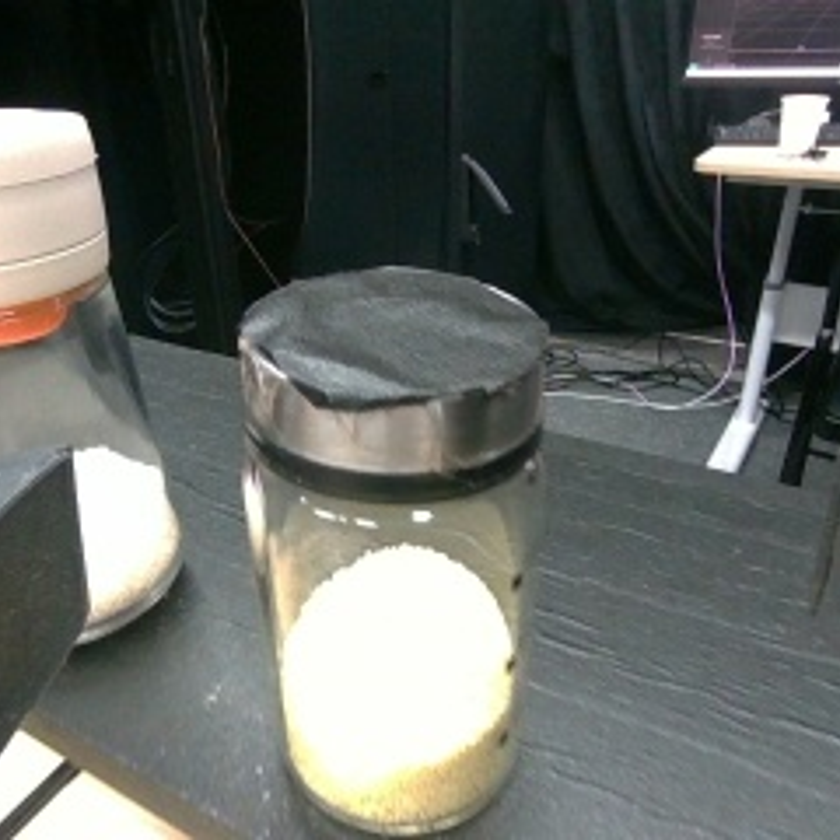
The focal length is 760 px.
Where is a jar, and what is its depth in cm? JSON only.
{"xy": [390, 355], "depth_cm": 12.2}
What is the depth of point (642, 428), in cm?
198.3
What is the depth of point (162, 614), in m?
0.226
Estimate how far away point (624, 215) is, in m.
2.081
